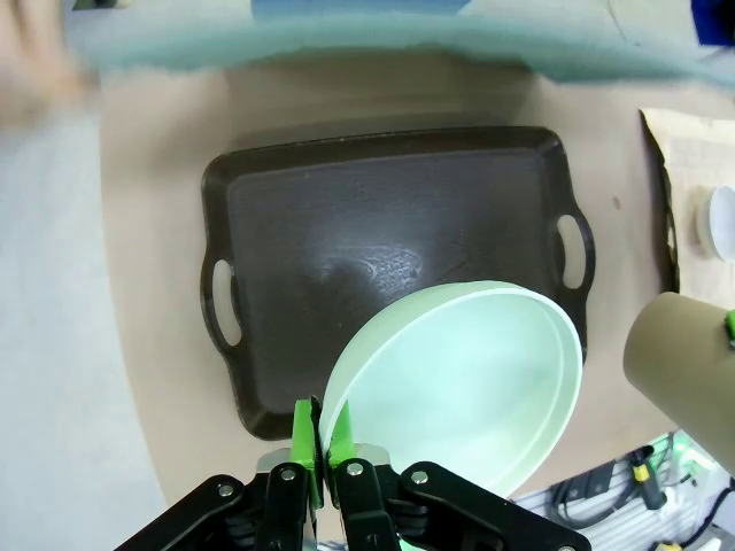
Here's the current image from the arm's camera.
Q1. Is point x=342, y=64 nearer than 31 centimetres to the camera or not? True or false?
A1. False.

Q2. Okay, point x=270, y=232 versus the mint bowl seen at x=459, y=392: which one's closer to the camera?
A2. That would be the mint bowl seen at x=459, y=392.

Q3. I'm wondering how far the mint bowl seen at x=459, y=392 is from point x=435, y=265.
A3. 27.4 centimetres or so.

